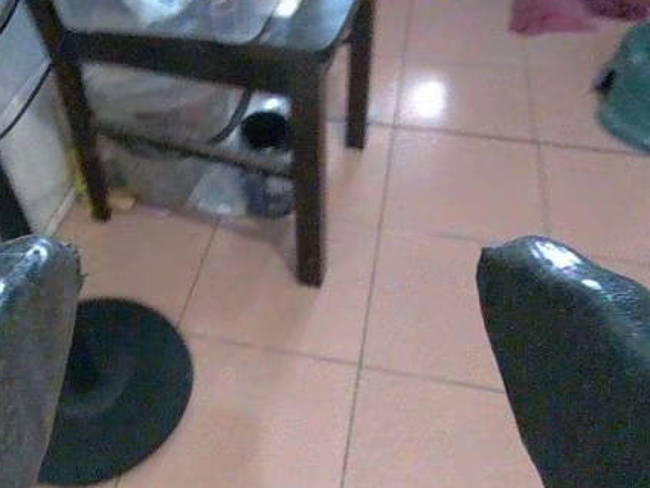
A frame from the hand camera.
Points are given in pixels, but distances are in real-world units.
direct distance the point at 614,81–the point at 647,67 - 8 cm
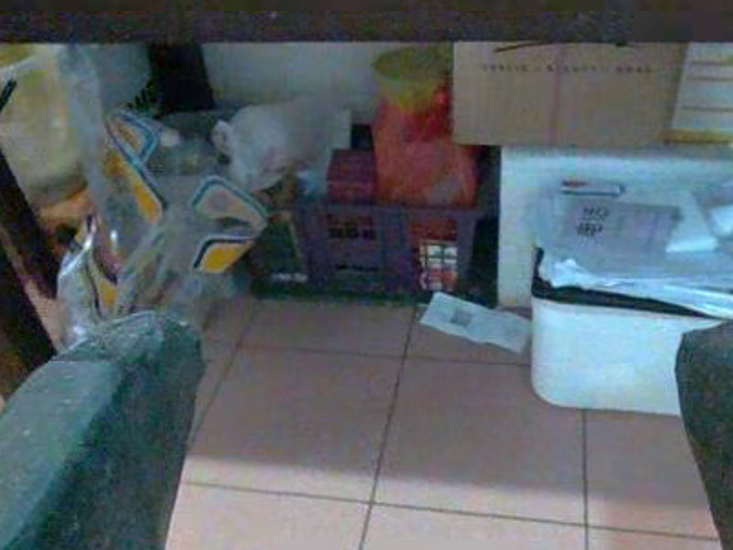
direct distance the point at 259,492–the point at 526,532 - 35 cm
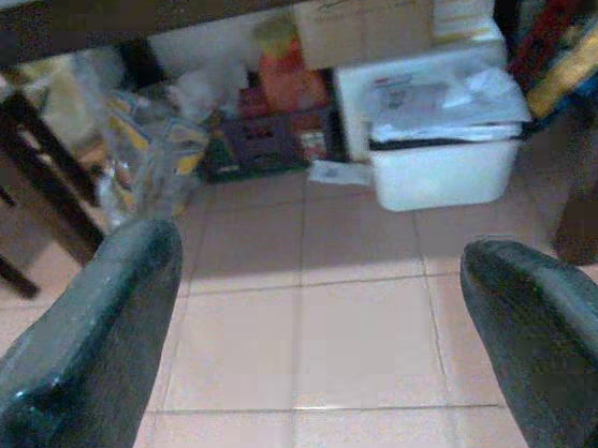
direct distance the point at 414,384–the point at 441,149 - 45 cm
